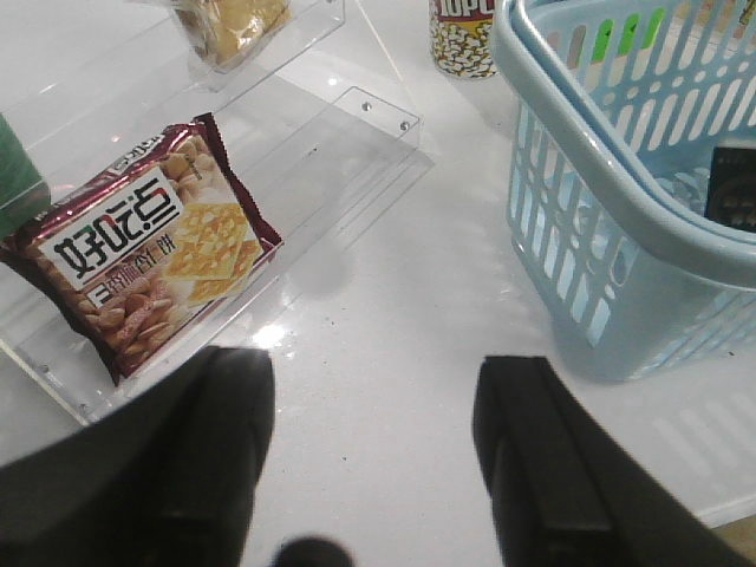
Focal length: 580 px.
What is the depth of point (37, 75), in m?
0.609
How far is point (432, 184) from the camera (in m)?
0.503
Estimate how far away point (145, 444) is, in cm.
7.9
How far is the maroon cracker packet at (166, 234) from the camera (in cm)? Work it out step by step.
Physical size ≈ 13.7 cm
Endpoints: (62, 311), (240, 180)
Size in the image = √((240 − 62)² + (311 − 180)²) = 221 px
Distance = focal length × physical size / size in the image = 580 × 13.7 / 221 = 36.0 cm
